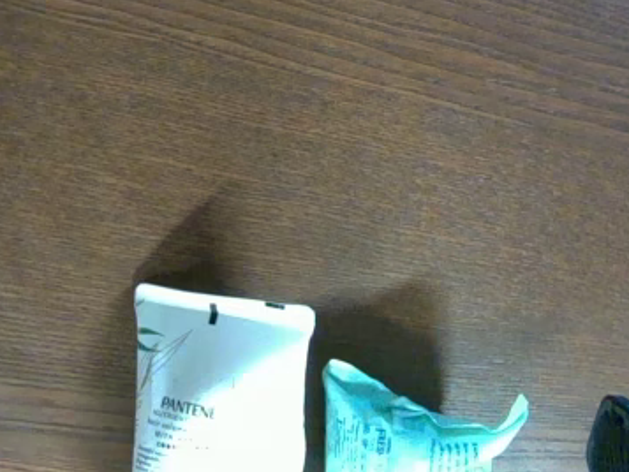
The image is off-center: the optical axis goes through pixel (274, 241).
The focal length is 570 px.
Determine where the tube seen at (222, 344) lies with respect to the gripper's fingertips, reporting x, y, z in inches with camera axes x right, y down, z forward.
[-0.7, 0.1, 4.3]
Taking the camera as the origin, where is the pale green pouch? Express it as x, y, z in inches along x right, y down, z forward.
[1.9, 3.0, 8.0]
